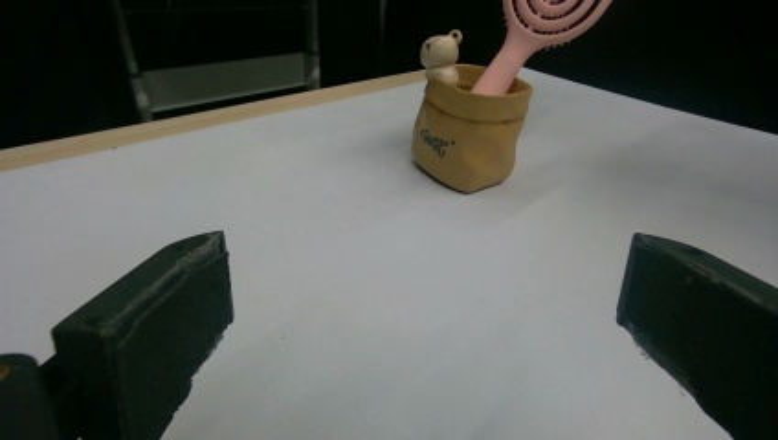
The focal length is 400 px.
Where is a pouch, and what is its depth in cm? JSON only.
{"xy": [468, 125], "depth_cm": 27.7}
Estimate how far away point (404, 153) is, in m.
0.359
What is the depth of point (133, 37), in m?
1.379
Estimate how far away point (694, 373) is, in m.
0.068
